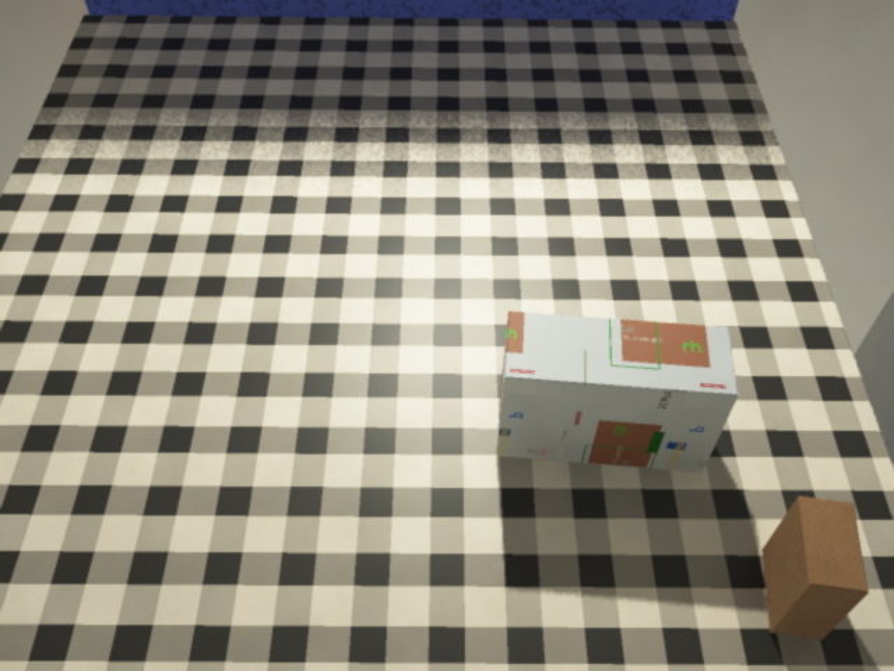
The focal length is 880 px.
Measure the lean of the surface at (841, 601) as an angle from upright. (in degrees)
0
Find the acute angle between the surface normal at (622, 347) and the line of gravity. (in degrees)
0
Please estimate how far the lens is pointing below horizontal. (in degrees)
52
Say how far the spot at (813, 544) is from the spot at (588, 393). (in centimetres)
13.8
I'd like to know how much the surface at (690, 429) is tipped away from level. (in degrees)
90
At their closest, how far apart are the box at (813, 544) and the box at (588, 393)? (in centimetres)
5.7
